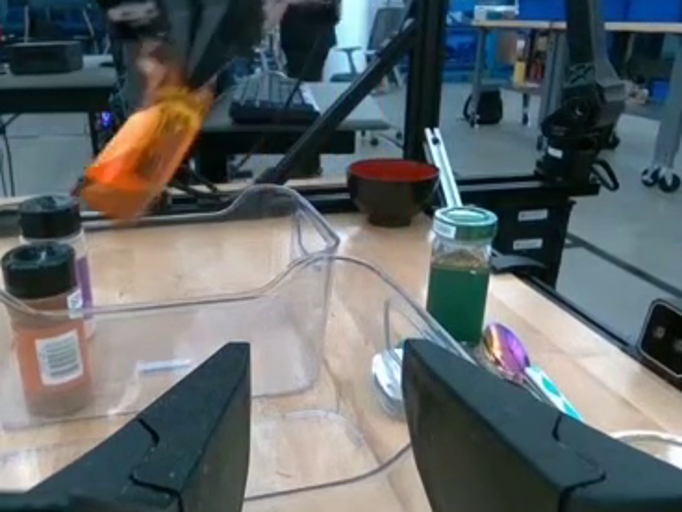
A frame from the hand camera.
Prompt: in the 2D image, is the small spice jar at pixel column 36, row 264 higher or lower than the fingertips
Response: higher

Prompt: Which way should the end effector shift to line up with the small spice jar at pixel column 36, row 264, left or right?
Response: left

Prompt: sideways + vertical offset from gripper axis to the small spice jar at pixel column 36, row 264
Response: 151 mm left; 74 mm down

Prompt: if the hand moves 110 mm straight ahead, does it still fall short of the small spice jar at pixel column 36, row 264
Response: yes

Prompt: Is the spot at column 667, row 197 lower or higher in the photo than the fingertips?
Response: higher

